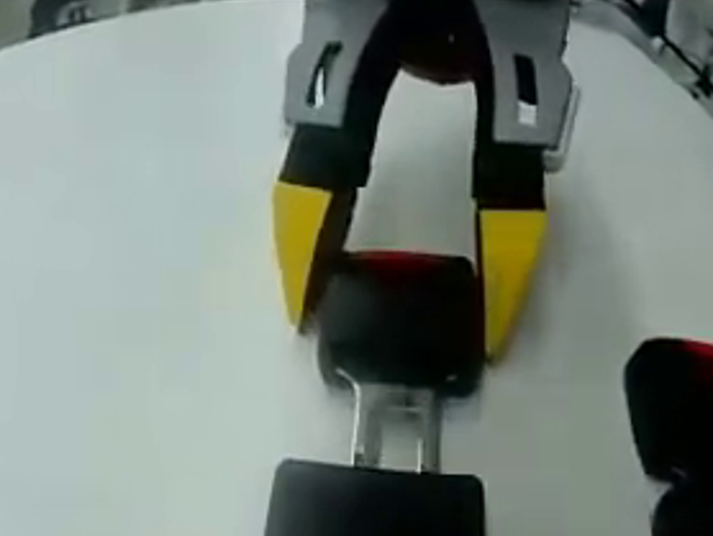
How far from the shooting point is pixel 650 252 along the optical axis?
0.801ft

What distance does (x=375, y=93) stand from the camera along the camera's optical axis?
20.2 centimetres

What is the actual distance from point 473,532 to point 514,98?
136 mm

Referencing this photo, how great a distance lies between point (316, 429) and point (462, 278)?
0.069 m

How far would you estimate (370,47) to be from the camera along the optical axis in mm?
189

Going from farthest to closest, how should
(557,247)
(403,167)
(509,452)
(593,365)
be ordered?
(403,167), (557,247), (593,365), (509,452)

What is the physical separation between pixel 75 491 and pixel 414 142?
9.92 inches

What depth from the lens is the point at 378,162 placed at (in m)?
0.292

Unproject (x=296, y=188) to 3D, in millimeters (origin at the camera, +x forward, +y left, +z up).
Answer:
(190, 21, 28)

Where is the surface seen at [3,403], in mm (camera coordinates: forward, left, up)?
(169, 132, -41)

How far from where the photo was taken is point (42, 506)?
137 mm

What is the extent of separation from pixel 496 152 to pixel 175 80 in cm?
33.4

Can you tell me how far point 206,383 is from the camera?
175mm

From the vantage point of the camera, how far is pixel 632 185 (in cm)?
29.5

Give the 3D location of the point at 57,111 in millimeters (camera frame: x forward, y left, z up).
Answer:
(403, 243, 151)

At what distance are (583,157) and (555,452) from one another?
8.69 inches

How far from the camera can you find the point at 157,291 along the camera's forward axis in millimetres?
213

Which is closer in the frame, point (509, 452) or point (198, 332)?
point (509, 452)

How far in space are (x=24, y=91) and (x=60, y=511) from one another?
0.504m

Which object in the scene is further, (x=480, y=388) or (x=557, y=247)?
(x=557, y=247)

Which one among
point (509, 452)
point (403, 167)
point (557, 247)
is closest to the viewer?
point (509, 452)

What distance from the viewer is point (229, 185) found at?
0.902ft

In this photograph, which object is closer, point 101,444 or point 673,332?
point 101,444
